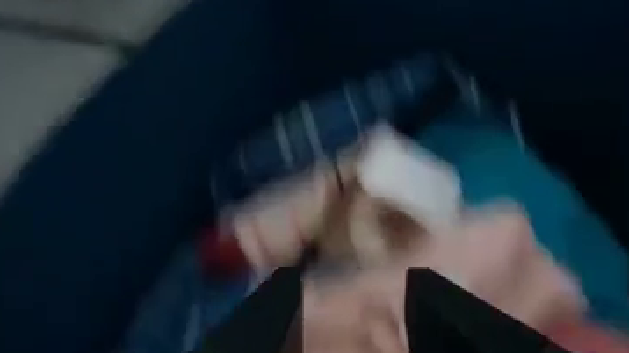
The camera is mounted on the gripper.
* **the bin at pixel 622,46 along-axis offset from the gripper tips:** 26.0 centimeters
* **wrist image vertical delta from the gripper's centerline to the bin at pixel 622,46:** up by 2.3 centimeters
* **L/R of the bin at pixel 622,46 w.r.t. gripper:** right
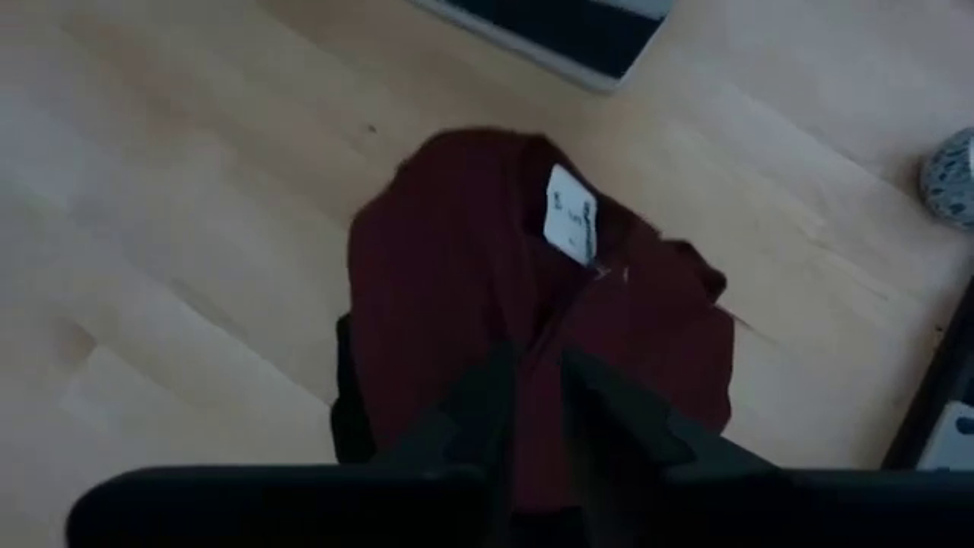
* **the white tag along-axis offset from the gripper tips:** 14.8 centimeters
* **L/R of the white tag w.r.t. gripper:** right
